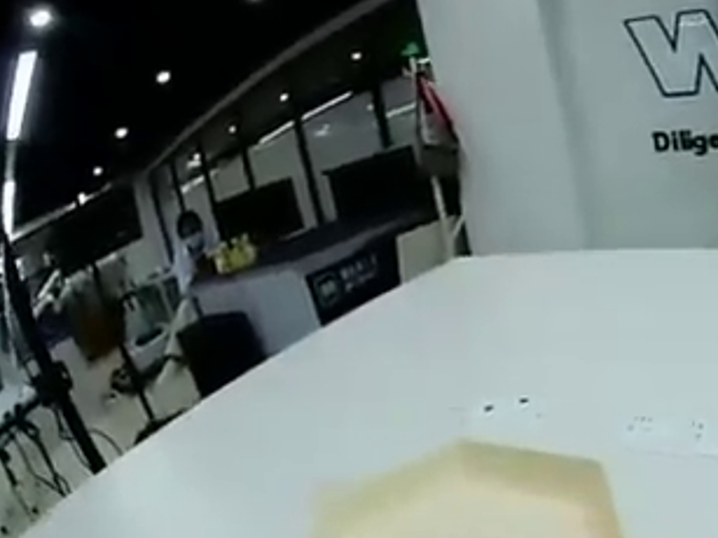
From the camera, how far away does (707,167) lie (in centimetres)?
195.1

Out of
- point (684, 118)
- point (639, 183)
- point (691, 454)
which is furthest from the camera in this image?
point (639, 183)

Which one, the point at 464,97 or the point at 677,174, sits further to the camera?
the point at 464,97

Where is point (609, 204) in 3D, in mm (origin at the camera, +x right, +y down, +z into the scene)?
(1275, -388, 2356)

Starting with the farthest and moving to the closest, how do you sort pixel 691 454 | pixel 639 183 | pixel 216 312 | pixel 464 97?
pixel 216 312 → pixel 464 97 → pixel 639 183 → pixel 691 454

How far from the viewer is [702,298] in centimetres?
53.3

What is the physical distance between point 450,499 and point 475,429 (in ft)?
0.348

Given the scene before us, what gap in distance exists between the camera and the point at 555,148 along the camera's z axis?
2263 mm

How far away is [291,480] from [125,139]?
5906 mm

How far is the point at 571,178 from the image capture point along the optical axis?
2253 millimetres

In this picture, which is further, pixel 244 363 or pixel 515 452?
pixel 244 363

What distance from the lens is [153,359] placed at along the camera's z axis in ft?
13.386

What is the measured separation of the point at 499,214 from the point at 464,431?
7.508ft

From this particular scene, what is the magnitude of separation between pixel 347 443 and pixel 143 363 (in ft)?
13.390

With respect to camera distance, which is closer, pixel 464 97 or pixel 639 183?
pixel 639 183

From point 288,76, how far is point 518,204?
9.022 feet

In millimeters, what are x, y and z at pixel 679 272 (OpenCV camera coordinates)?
(490, -15, 655)

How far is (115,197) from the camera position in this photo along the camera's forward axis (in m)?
2.600

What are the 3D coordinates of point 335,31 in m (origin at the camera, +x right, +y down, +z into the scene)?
(-0.296, -1.884, 3.617)

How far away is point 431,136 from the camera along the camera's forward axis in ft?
8.422

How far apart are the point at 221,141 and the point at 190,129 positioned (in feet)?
1.353

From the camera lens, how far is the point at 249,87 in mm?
4482

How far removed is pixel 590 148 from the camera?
2.351 meters
